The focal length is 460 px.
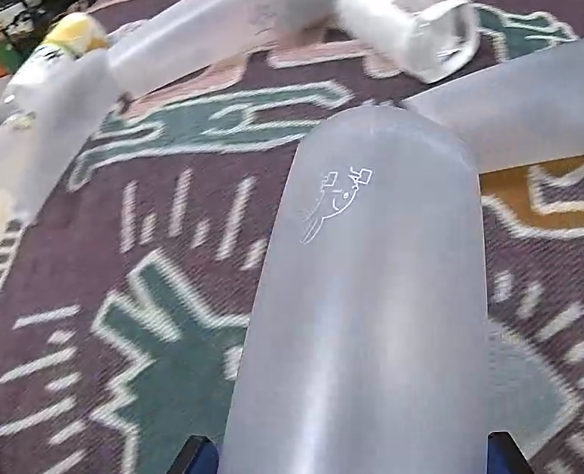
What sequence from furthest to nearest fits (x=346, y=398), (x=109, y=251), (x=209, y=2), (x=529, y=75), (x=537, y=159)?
(x=209, y=2) > (x=109, y=251) > (x=537, y=159) > (x=529, y=75) > (x=346, y=398)

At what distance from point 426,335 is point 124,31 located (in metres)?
0.51

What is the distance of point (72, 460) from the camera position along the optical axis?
246mm

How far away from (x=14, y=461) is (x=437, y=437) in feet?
0.99

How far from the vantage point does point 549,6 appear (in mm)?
364

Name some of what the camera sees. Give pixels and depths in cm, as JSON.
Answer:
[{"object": "tall frosted plastic cup", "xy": [361, 408], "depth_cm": 9.1}]

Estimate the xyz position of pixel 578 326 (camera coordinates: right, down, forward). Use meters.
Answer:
(0.157, 0.044, 0.217)

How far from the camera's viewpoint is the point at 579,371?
0.674ft

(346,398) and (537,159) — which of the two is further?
(537,159)

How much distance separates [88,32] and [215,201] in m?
0.28

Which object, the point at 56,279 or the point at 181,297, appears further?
the point at 56,279

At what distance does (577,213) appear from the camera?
9.83 inches

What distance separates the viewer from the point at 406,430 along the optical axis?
8.9 centimetres

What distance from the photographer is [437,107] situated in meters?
0.25

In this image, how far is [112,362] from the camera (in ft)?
0.89

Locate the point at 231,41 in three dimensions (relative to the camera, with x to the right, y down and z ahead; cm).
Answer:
(-5.5, -17.0, 37.5)

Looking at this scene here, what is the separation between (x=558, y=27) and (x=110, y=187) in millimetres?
409

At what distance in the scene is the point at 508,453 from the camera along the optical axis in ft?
0.29
